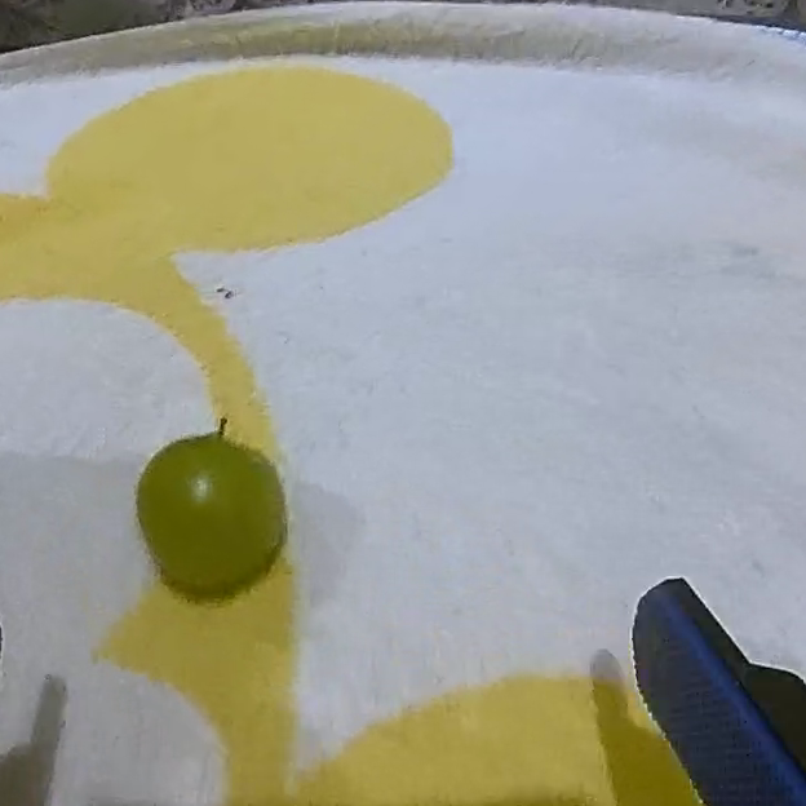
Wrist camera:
1. What's the minimum gripper opening that fits around the green tomato? Give it in mm.
Roughly 28 mm.
